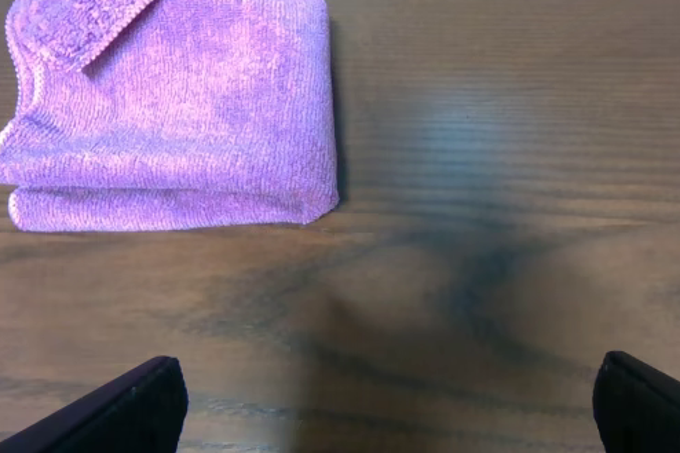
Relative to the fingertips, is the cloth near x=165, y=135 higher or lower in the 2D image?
higher
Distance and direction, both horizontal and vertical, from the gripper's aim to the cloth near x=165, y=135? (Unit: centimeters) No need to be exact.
10 cm left and 2 cm up
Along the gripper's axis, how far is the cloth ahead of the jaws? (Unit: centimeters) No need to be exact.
approximately 13 cm
